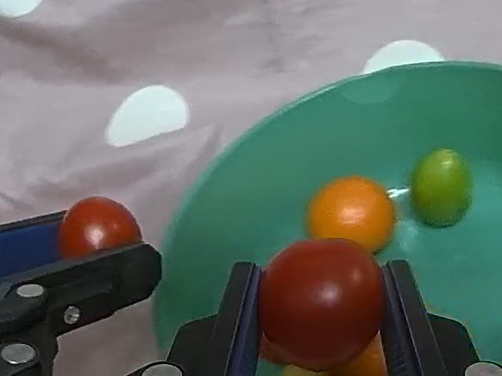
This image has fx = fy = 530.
[request] If the camera image were flipped horizontally, on which side of the red tomato seen at x=321, y=297 would the green fruit seen at x=441, y=184 appear, left or right?
[reply] Left.
[request] Which edge should a side-to-side scan start from, right or left, if the red tomato seen at x=321, y=297 is meant to come after the green fruit seen at x=441, y=184?
[reply] Right.
[request] Using a heat-style depth colormap where near is light and far is dark, would the red tomato seen at x=321, y=297 or the green fruit seen at x=441, y=184 be the lighter patch? Answer the green fruit seen at x=441, y=184 or the red tomato seen at x=321, y=297.
[reply] The red tomato.
